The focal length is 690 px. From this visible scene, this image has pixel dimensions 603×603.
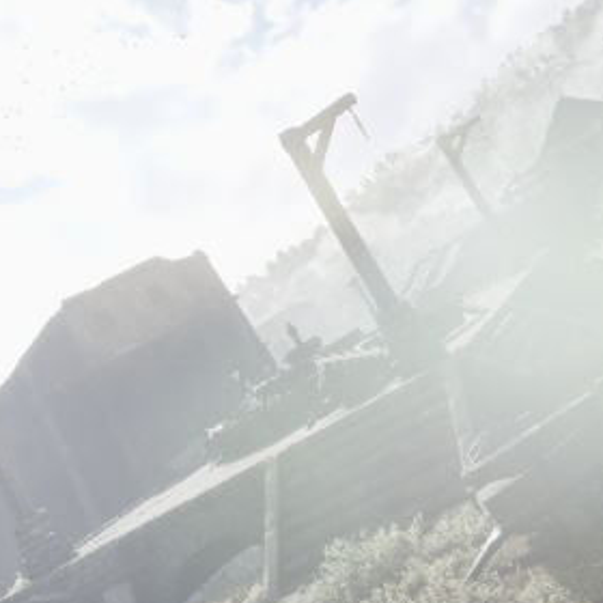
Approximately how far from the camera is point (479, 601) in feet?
22.7

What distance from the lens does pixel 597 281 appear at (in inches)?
700

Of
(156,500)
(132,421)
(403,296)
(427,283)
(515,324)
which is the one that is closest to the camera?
(515,324)

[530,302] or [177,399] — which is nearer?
[530,302]

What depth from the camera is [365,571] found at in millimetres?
9236

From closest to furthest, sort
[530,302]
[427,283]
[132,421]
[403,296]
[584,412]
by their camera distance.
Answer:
[584,412] → [530,302] → [132,421] → [427,283] → [403,296]

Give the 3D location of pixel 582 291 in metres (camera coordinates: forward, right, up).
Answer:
(16.96, 7.24, 0.27)

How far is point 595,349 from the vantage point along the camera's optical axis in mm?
8222

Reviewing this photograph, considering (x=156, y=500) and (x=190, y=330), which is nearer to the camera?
(x=156, y=500)

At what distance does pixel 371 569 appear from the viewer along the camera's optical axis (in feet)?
29.0

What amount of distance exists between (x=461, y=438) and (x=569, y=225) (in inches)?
1022

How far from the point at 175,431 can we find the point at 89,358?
519 centimetres

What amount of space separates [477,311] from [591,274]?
6.12 meters

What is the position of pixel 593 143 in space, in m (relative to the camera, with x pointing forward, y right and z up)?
(39.32, 17.95, 9.70)

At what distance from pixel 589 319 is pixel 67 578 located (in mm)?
12310

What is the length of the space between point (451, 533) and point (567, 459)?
8.74 feet

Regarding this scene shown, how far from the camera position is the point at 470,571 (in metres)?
7.32

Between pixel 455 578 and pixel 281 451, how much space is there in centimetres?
544

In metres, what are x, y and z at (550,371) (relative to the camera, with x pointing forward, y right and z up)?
(8.27, 3.07, -0.83)

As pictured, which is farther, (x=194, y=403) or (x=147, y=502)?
(x=194, y=403)

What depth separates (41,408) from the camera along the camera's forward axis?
104ft

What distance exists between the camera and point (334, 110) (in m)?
11.5

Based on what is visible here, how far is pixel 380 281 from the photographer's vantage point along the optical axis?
38.5 ft
